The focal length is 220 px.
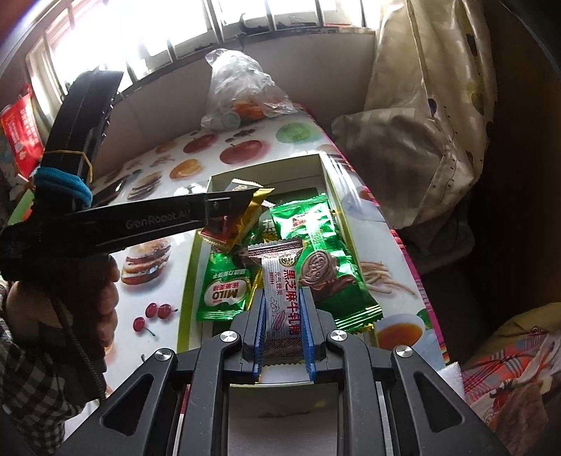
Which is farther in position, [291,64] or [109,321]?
[291,64]

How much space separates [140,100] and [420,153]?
2.567 ft

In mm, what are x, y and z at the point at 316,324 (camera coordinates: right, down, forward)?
(15, 36, 85)

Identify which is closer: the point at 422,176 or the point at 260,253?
the point at 260,253

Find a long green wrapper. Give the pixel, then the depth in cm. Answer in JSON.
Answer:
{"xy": [323, 267], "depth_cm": 14.2}

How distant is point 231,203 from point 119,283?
0.744 feet

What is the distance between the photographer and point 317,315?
92 mm

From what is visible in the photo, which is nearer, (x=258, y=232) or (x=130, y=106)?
(x=258, y=232)

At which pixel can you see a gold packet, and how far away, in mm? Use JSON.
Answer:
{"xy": [245, 218], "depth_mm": 183}

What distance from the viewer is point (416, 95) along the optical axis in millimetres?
398

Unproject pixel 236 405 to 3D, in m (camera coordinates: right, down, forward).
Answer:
(-0.036, 0.139, 0.137)

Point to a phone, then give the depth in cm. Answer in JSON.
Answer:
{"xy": [112, 189], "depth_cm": 41.6}

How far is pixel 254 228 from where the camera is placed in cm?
20.1

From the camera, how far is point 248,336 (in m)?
0.078

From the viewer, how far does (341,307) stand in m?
0.125

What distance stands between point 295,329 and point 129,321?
0.220m

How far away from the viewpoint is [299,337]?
10.3 centimetres

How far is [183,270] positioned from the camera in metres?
0.232

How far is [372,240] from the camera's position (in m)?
0.207

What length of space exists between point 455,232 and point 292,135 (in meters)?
0.526
